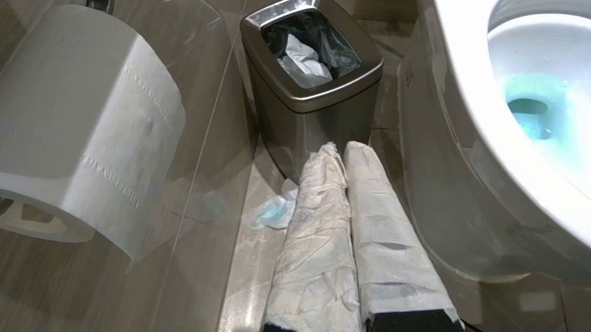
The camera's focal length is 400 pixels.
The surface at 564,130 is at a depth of 61 cm.
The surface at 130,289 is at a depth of 42 cm.
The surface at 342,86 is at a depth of 61 cm.
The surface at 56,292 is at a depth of 32 cm.
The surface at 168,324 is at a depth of 52 cm.
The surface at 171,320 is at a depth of 53 cm.
